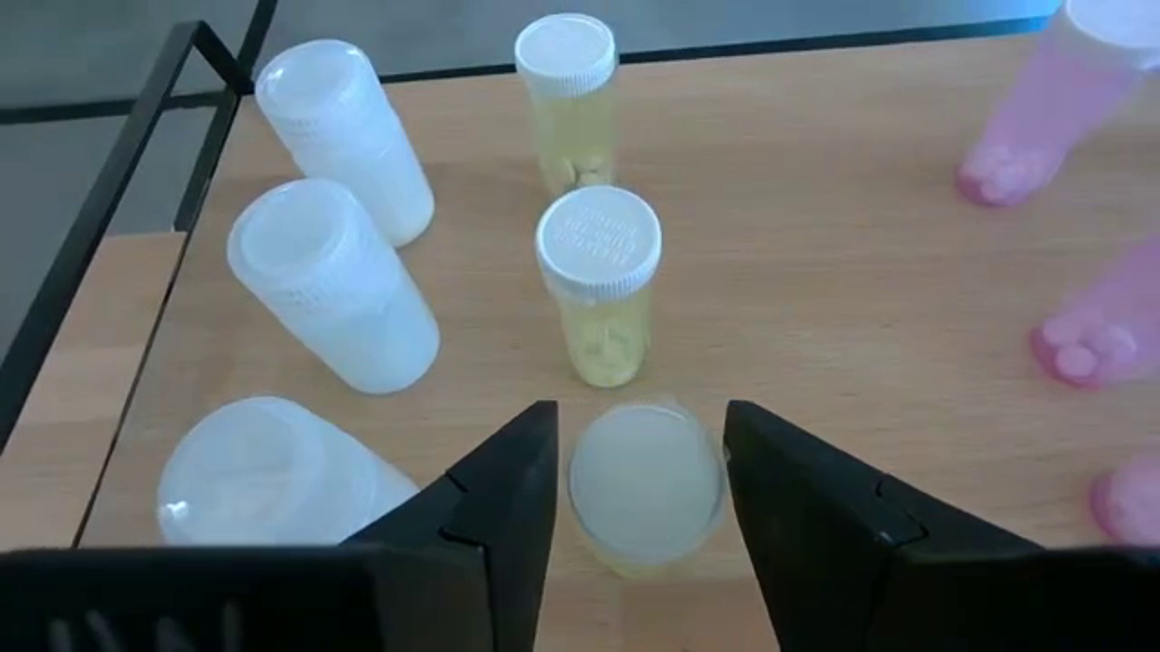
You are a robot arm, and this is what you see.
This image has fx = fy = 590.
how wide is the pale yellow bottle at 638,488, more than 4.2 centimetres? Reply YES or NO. NO
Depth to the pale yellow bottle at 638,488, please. About 3.8 inches.
